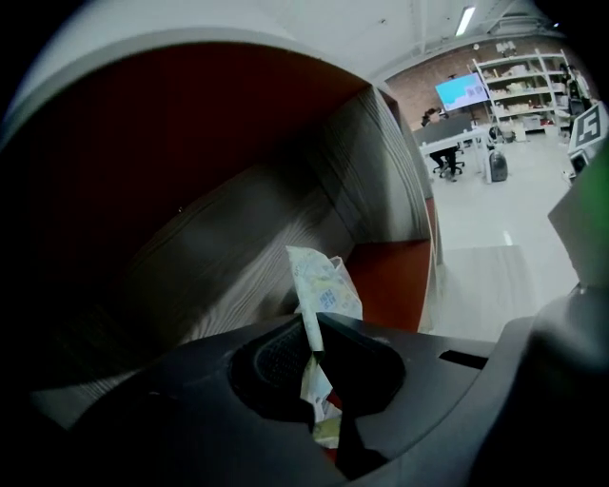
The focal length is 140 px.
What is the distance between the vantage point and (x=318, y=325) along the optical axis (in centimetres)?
9.4

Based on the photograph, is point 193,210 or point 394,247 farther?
point 394,247

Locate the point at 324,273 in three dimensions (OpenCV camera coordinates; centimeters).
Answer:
(1.4, 2.6, 12.0)

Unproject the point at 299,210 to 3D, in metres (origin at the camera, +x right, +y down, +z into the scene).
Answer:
(-0.011, -0.043, 0.189)

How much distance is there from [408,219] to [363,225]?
73 mm

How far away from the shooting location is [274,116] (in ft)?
0.257

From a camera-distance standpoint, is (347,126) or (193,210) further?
(347,126)

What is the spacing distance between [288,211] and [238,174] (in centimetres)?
7.4

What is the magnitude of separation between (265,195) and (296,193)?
0.153 feet

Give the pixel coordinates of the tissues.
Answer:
[322,282]

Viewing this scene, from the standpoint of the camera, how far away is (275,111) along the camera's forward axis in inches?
2.85

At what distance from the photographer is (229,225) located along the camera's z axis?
133 mm

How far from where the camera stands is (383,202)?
0.181 m

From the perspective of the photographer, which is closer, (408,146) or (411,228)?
(411,228)

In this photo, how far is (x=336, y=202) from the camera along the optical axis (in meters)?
0.229

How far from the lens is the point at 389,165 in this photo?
0.468ft

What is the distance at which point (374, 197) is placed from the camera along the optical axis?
184 mm

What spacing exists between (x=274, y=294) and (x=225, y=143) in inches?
5.93
